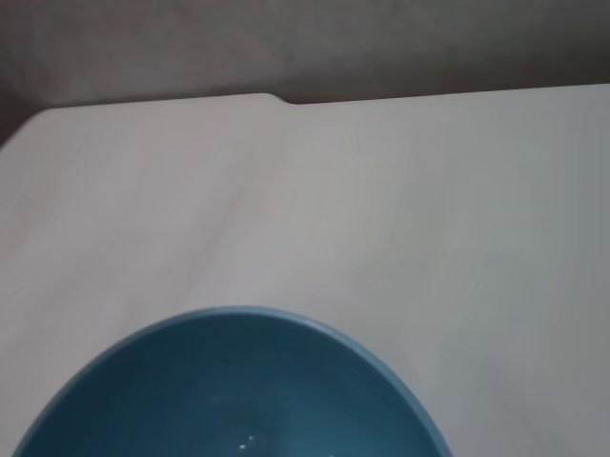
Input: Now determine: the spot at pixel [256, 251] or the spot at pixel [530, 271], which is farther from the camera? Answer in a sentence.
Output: The spot at pixel [256, 251] is further away.
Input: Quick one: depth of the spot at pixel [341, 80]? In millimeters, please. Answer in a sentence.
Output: It's about 553 mm away.
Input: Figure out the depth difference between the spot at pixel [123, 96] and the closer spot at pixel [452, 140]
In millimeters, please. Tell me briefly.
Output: Around 231 mm, I think.
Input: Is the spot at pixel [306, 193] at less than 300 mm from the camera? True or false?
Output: false
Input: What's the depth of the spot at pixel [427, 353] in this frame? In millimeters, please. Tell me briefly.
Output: About 323 mm.
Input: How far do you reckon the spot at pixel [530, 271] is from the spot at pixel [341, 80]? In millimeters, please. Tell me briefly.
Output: About 290 mm, straight-line.
